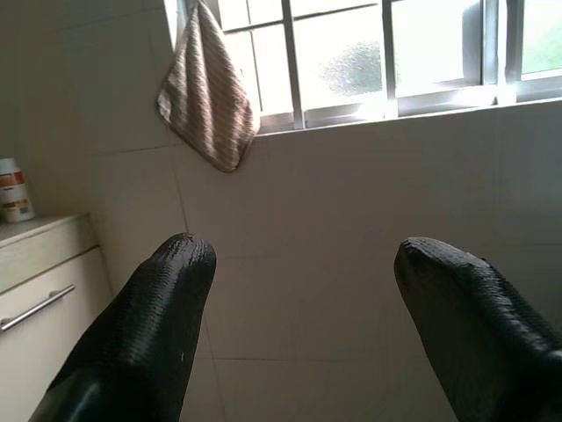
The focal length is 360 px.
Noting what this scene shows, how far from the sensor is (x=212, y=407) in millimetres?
854

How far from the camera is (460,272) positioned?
7.3 centimetres

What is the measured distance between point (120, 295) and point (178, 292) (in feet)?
0.035

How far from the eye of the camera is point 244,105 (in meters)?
0.675

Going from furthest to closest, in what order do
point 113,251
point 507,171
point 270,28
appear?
1. point 113,251
2. point 270,28
3. point 507,171

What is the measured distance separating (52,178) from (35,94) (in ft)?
0.592

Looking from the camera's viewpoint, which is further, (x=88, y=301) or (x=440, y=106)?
(x=88, y=301)

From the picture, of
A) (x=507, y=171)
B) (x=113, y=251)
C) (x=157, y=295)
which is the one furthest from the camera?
(x=113, y=251)

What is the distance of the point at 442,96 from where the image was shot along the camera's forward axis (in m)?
0.668

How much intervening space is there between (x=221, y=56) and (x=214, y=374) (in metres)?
0.694

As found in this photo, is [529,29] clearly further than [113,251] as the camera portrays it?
No

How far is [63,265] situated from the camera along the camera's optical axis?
71.4 centimetres

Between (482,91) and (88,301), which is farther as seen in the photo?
(88,301)

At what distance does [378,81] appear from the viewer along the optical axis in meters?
0.694

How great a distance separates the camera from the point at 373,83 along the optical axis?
711mm

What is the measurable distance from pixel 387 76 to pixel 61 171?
71.5 cm

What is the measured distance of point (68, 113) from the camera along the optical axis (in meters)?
0.754

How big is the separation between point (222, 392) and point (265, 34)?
0.794 meters

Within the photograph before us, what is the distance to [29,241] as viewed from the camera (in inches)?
25.48

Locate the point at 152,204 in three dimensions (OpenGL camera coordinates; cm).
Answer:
(-27.9, 1.2, -75.6)

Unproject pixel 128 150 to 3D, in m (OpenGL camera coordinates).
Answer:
(-0.320, 0.123, -0.735)

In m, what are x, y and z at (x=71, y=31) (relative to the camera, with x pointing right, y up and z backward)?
(-0.426, 0.359, -0.713)
